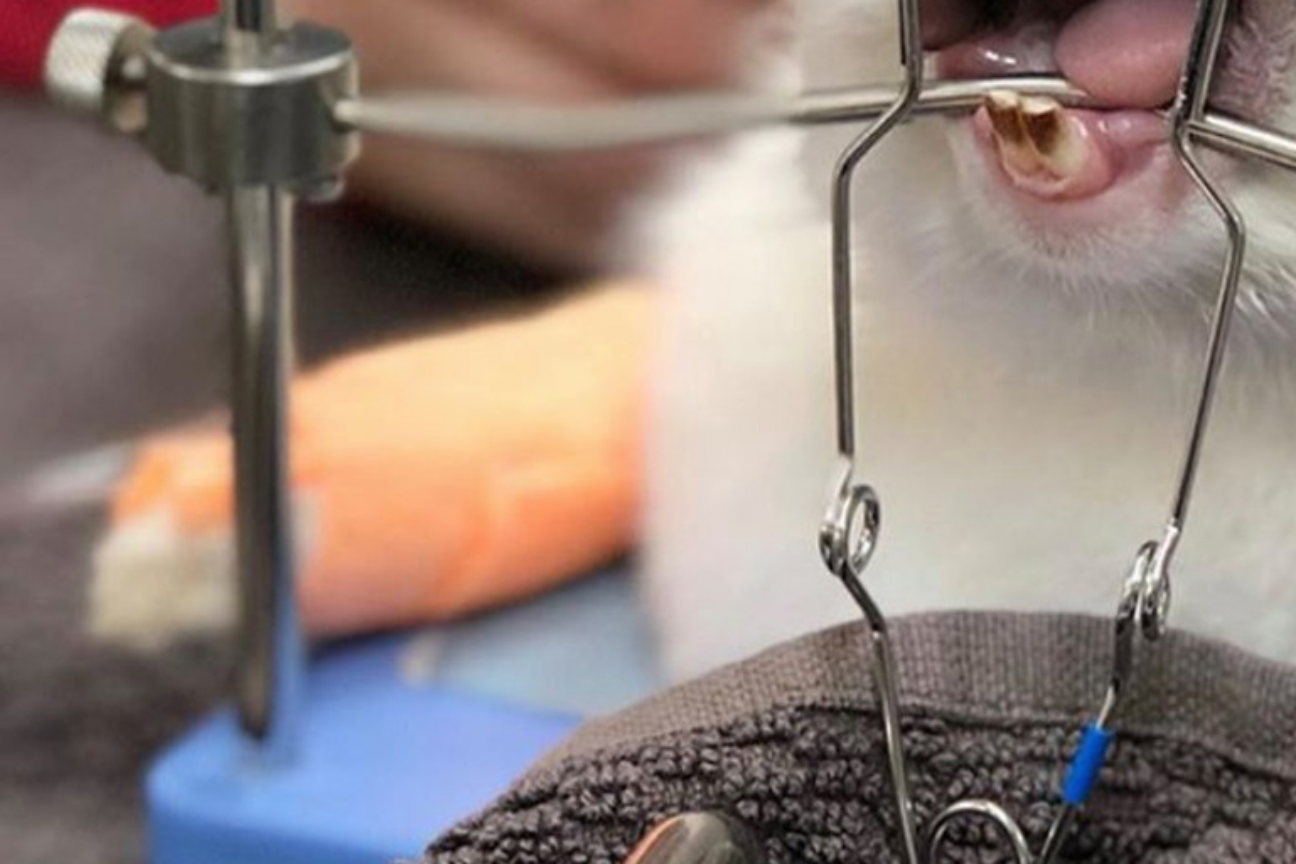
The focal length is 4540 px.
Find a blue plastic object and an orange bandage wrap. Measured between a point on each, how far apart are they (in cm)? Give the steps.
Blue plastic object: at (602, 661), depth ≈ 47.5 cm
Orange bandage wrap: at (417, 475), depth ≈ 48.7 cm
Offset across the image ≈ 2.8 cm
Depth offset = 48.7 − 47.5 = 1.2 cm
Distance = √(offset across the image² + depth offset²) = √(2.8² + 1.2²) = 3.0 cm
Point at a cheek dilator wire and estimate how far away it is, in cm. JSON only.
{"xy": [867, 511], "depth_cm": 39.5}
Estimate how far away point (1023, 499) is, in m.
0.43
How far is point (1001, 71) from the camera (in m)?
0.40
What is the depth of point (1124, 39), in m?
0.39
